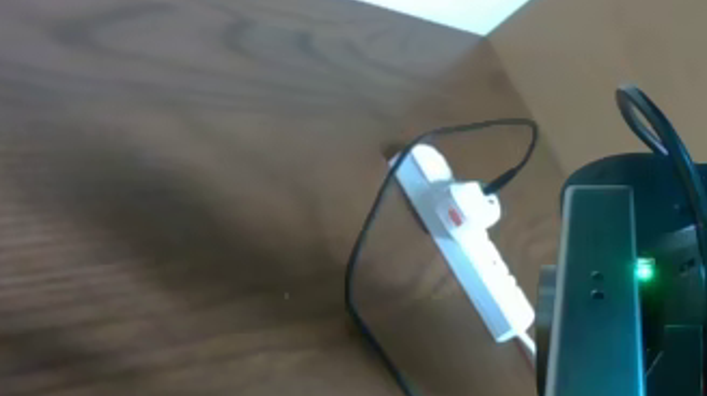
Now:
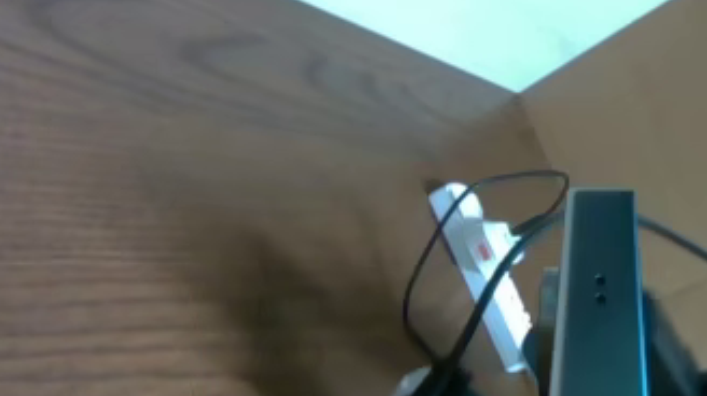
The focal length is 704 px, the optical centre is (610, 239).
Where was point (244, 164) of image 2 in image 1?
[156, 154]
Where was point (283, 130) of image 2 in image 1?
[202, 108]
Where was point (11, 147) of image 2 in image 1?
out of view
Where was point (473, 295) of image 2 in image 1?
[449, 264]
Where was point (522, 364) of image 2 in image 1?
[514, 333]
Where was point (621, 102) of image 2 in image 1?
[595, 32]
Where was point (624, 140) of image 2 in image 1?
[601, 75]
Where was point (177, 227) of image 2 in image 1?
[74, 239]
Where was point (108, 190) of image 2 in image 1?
out of view
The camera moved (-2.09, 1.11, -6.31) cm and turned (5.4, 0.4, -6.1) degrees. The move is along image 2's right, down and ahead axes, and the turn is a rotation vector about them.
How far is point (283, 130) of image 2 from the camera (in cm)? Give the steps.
In image 1: (202, 108)
Lens distortion: small
Without the rotation = (202, 108) rotated by (-5.4, -0.4, 6.1) degrees = (214, 133)
Parallax in x = 214 - 283 = -69 px
Pixels from centre = 214 - 610 = -396 px
Depth = (focal length · move right - pixels from centre · move ahead) / parallax = (704 · (-2.09) - (-396) · (-6.31)) / (-69) = (-1471.36 - 2498.76) / (-69) = -3970.12 / (-69) = 57.5 cm
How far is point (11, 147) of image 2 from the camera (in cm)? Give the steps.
In image 1: out of view, so can't triangulate
Depth by eye ≈ 35.5 cm
